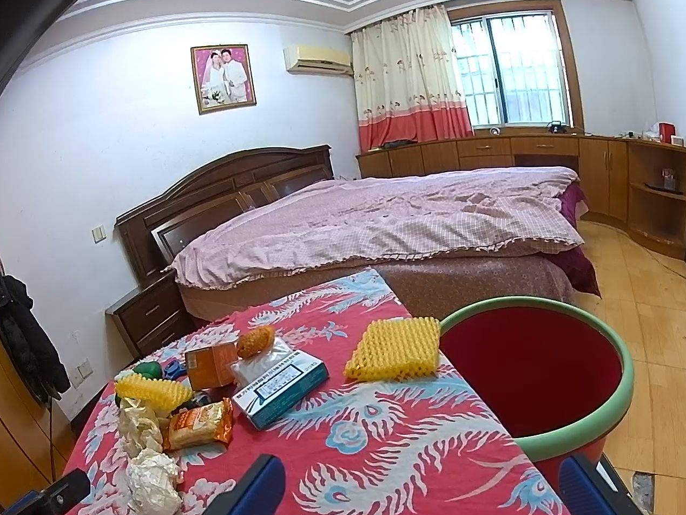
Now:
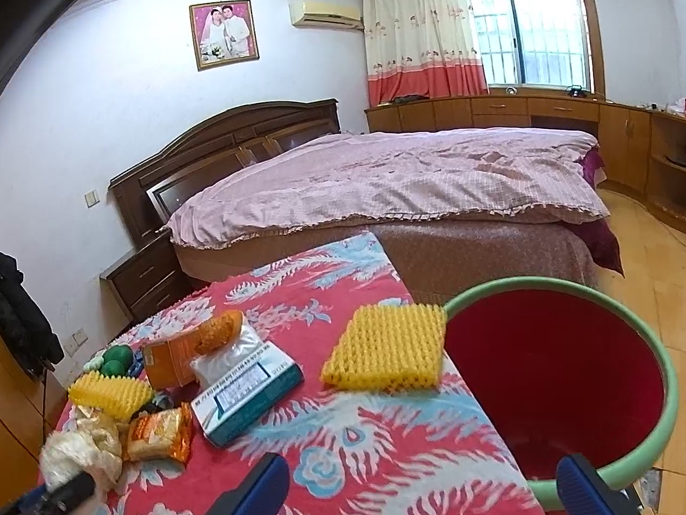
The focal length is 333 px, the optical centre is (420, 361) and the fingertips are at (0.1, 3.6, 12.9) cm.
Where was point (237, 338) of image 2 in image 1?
[271, 347]
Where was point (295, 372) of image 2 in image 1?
[322, 369]
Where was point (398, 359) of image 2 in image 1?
[405, 354]
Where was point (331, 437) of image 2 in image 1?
[355, 413]
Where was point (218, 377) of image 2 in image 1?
[256, 377]
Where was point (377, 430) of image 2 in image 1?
[391, 405]
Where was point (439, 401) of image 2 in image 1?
[437, 382]
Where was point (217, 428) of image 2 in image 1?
[259, 412]
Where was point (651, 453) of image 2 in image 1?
[611, 415]
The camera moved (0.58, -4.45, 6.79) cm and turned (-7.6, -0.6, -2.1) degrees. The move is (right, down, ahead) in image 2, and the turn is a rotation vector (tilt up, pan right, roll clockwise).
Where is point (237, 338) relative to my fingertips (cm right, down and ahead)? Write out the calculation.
Match in image 1: (271, 347)
Lens distortion: large, but it has little effect on this depth
With the camera's turn undone = (271, 347) rotated by (7.6, 0.6, 2.1) degrees = (274, 297)
Shift in y = 297 - 338 = -41 px
Pixels from centre = 297 - 361 = -64 px
Depth = (focal length · move down - pixels from centre · move ahead) / shift = (333 · (-4.45) - (-64) · 6.79) / (-41) = (-1481.85 - (-434.56)) / (-41) = -1047.29 / (-41) = 25.5 cm
Right of the camera ≈ -15.9 cm
Down from the camera ≈ -2.0 cm
From the fingertips = (right, down, depth) - fingertips = (-15.9, -2.0, 25.5) - (0.1, 3.6, 12.9) = (-16.0, -5.6, 12.6) cm
Between the fingers? no
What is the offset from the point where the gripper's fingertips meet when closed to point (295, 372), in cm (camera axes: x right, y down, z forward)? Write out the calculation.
Match in image 1: (322, 369)
Lens distortion: small
With the camera's turn undone = (322, 369) rotated by (7.6, 0.6, 2.1) degrees = (326, 321)
Shift in y = 321 - 372 = -51 px
Pixels from centre = 321 - 361 = -40 px
Depth = (focal length · move down - pixels from centre · move ahead) / shift = (333 · (-4.45) - (-40) · 6.79) / (-51) = (-1481.85 - (-271.6)) / (-51) = -1210.25 / (-51) = 23.7 cm
Right of the camera ≈ -9.4 cm
Down from the camera ≈ 0.8 cm
From the fingertips = (right, down, depth) - fingertips = (-9.4, 0.8, 23.7) - (0.1, 3.6, 12.9) = (-9.5, -2.8, 10.8) cm
Between the fingers? no
